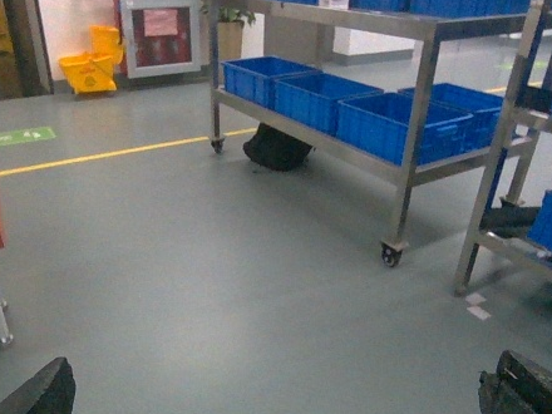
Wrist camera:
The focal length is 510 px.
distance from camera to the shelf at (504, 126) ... 5.3 feet
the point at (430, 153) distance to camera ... 6.4 feet
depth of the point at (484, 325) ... 5.7 feet
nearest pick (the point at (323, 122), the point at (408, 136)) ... the point at (408, 136)
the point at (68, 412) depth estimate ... 0.3 feet
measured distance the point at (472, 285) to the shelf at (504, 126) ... 2.1 feet
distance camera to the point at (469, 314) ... 5.9 feet
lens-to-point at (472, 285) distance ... 6.4 feet
